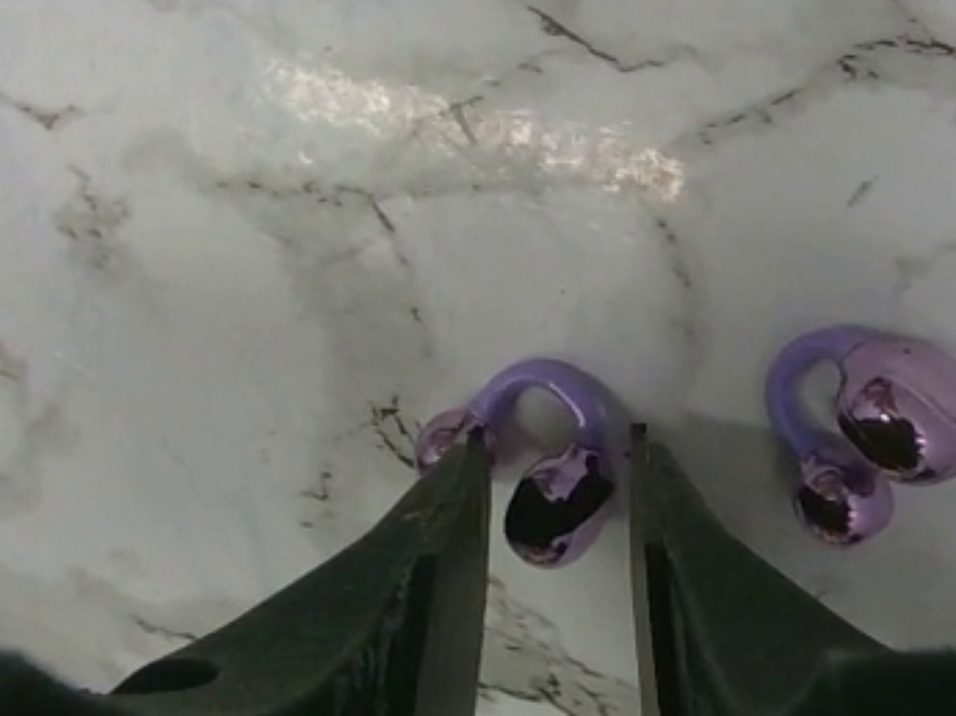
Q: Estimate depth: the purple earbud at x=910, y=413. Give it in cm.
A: about 12.6 cm
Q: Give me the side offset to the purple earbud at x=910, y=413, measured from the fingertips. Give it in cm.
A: 4.2 cm right
